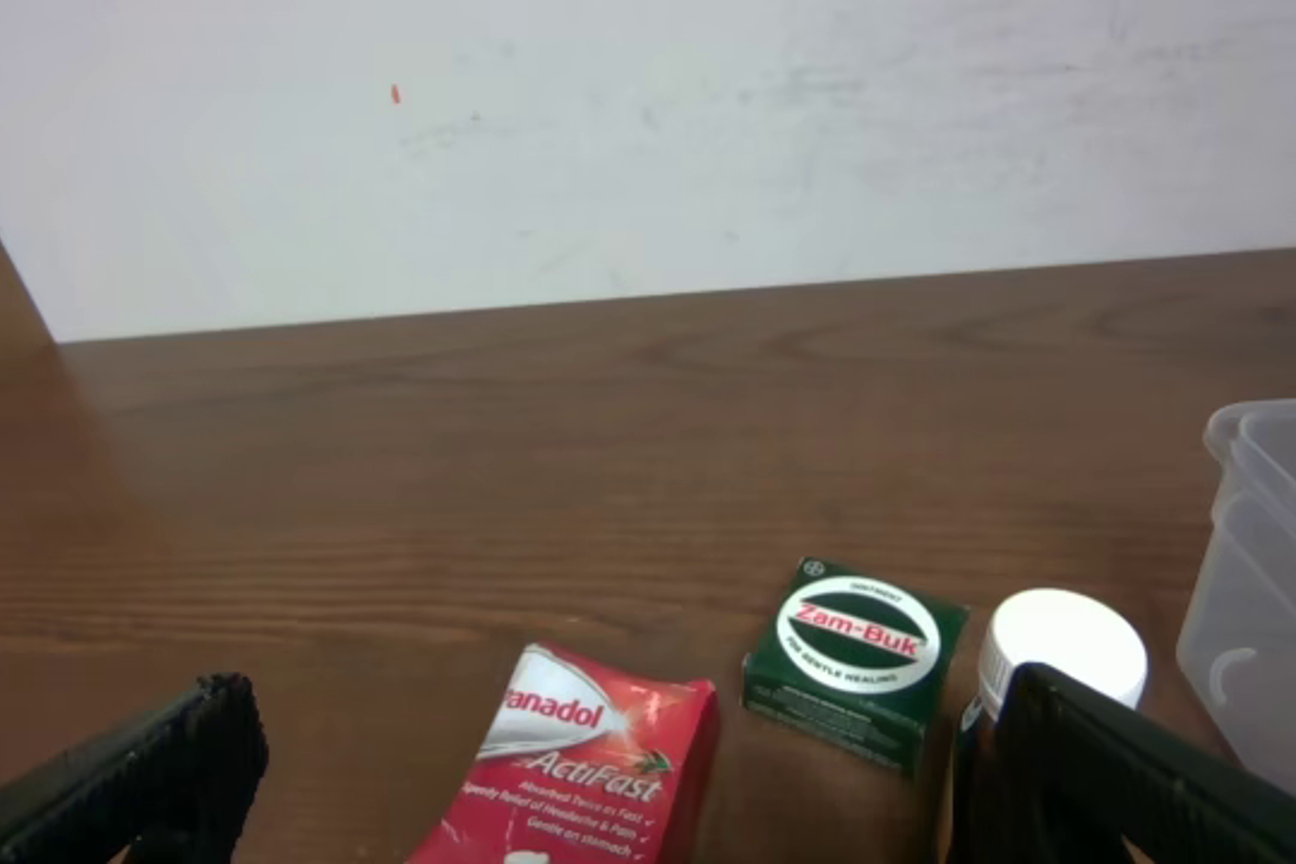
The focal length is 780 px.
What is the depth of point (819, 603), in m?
0.291
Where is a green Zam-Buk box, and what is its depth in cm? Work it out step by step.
Pixel: (848, 663)
Edges: (765, 631), (940, 692)
Span in the image = √((940 - 765)² + (692 - 631)²) = 185 px
True span ≈ 6.0 cm
Depth = focal length × true span / span in the image = 780 × 6.0 / 185 = 25.3 cm
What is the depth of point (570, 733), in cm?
24.3
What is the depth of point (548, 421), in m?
0.476
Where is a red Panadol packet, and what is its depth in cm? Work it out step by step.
Pixel: (586, 778)
Edges: (479, 754), (699, 803)
Span in the image = √((699 - 479)² + (803 - 754)²) = 225 px
True span ≈ 7.0 cm
Depth = focal length × true span / span in the image = 780 × 7.0 / 225 = 24.3 cm
